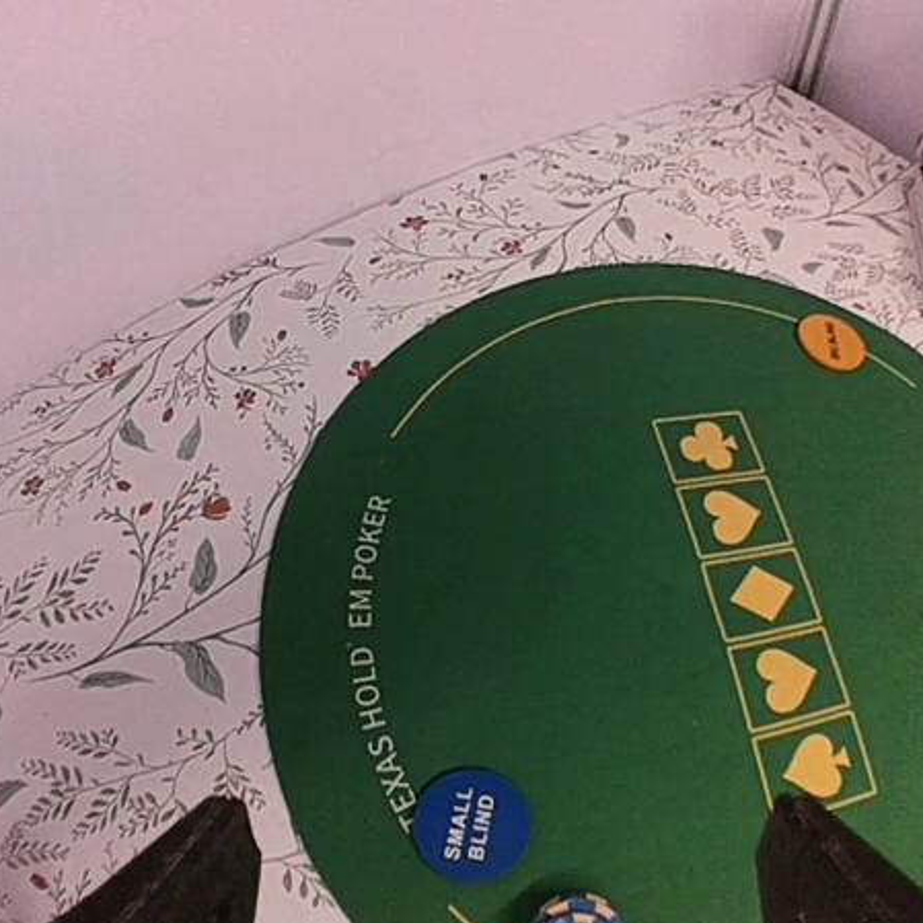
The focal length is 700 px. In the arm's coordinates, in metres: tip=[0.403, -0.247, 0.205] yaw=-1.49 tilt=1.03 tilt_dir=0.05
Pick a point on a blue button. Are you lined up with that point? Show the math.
Blue button: pixel (473, 817)
Going straight down, the gripper lands at: (486, 875)
Error right in the image ~ -0.005 m
Error up in the image ~ 0.024 m
Image right, in the arm's axes = (cos(yaw), sin(yaw)) = (cos(-1.49), sin(-1.49)) = (0.081, -0.997)
Image up, in the arm's axes = (-sin(yaw), cos(yaw)) = (0.997, 0.081)
Move = error right * image right + error up * image up = -0.005 * (0.081, -0.997) + 0.024 * (0.997, 0.081) = (0.024, 0.007) m
Target = tip + move = (0.403, -0.247) + (0.024, 0.007) = (0.427, -0.240) m
Length of the move = sqrt(0.024**2 + 0.007**2) = 0.025 m
Lined up (within 0.02 m)? 0.025 >= 0.02, so no
